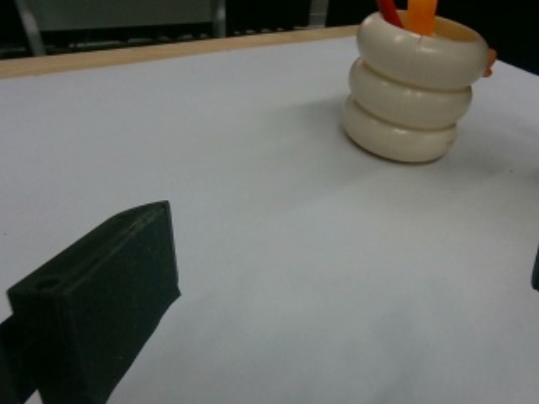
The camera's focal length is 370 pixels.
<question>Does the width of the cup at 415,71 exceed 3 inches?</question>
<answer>Yes</answer>
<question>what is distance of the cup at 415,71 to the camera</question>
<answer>10.1 inches</answer>
